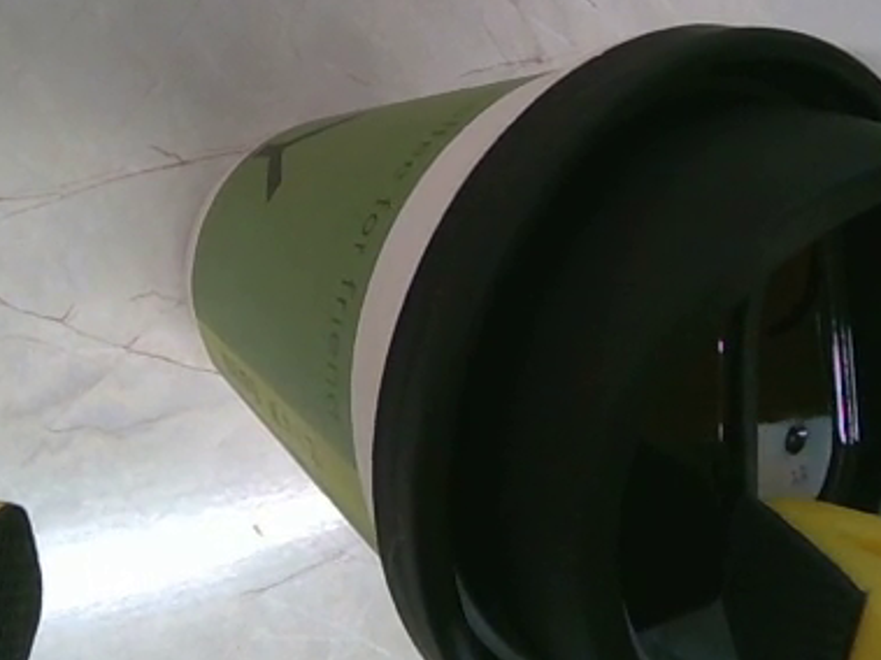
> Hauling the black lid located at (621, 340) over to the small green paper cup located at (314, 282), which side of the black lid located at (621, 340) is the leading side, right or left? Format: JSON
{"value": "left"}
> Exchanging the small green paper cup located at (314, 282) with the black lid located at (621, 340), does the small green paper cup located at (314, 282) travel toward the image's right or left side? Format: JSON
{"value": "right"}
